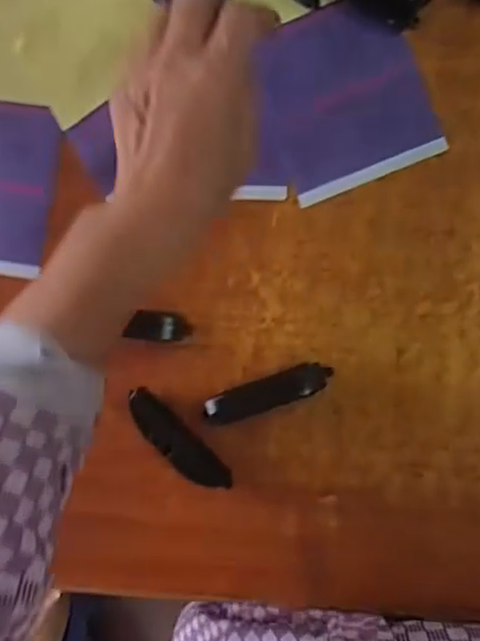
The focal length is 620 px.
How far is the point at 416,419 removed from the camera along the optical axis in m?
0.371

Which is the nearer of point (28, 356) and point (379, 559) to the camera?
point (28, 356)

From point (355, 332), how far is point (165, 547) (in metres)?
0.180

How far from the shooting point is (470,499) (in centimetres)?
36.4

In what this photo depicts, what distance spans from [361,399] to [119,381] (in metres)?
0.154

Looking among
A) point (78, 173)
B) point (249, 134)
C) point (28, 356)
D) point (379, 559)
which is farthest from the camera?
point (78, 173)

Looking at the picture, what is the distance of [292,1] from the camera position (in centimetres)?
38.6

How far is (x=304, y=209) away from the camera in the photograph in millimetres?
388

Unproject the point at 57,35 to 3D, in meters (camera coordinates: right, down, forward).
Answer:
(-0.120, -0.187, 0.410)

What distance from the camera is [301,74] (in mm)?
389

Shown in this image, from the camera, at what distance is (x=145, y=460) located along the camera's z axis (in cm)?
39.7

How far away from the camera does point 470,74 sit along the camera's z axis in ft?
1.223

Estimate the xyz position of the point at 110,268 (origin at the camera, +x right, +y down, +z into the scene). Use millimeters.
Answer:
(-62, -25, 298)

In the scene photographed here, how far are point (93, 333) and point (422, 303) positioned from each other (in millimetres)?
197

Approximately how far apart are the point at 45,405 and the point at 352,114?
0.830 ft

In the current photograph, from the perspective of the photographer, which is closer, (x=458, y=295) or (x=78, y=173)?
(x=458, y=295)

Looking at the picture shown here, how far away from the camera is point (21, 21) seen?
414 millimetres

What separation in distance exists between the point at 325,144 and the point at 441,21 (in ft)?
0.326

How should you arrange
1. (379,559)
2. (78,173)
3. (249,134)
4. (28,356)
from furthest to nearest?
(78,173) > (379,559) > (249,134) > (28,356)

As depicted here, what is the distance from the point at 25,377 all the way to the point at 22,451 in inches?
1.24

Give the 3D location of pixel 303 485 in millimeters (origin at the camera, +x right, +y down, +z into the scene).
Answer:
(39, 101, 380)

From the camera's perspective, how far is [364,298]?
14.91 inches

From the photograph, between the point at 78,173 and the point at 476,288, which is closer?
the point at 476,288
